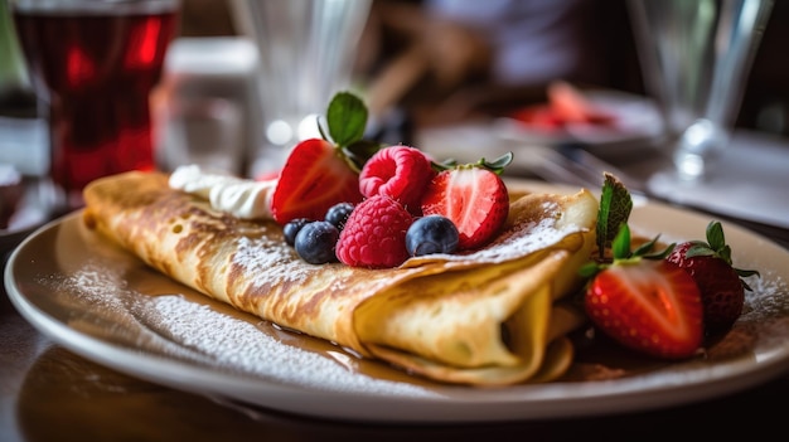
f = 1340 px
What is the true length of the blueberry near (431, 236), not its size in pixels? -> approximately 1.7 centimetres
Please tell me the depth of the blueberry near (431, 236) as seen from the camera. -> approximately 42.9 centimetres
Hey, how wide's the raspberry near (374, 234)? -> approximately 2.4 centimetres
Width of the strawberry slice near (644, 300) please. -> approximately 2.9 centimetres
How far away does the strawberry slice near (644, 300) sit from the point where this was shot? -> approximately 39.6 centimetres
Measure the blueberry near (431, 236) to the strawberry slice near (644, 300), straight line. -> approximately 7.3 centimetres
